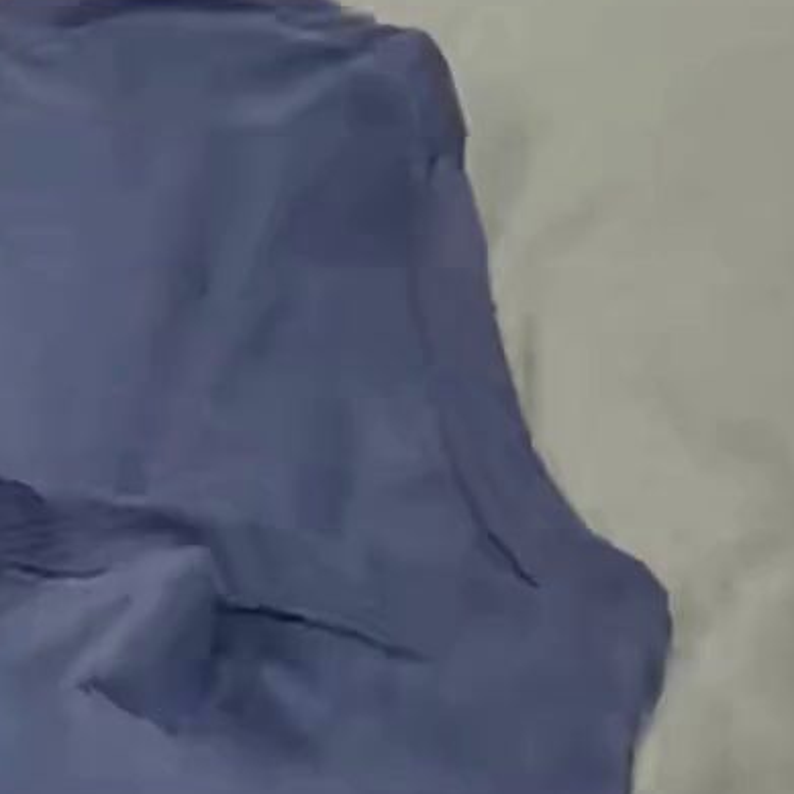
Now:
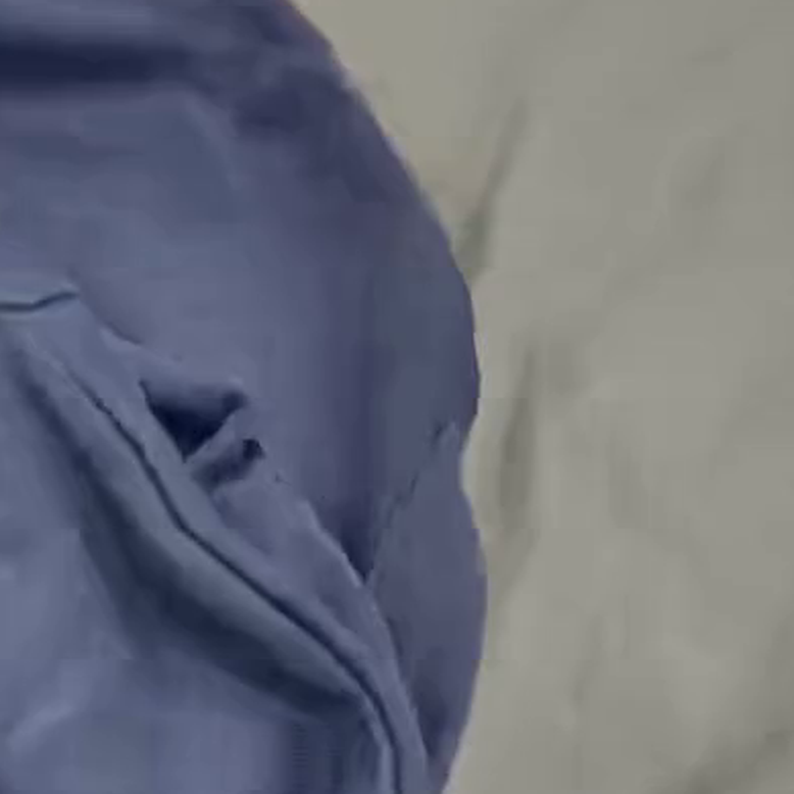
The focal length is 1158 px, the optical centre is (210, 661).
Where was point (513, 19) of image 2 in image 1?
[542, 79]
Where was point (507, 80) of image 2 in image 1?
[536, 117]
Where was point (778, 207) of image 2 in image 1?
[766, 179]
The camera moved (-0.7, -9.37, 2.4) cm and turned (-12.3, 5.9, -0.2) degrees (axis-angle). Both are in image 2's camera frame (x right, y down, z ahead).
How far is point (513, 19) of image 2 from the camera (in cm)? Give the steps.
Match in image 1: (542, 79)
Lens distortion: too large to triangulate
Depth by eye: about 31.4 cm
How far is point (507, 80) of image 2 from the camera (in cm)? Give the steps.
Match in image 1: (536, 117)
Lens distortion: too large to triangulate
Depth by eye: about 29.8 cm
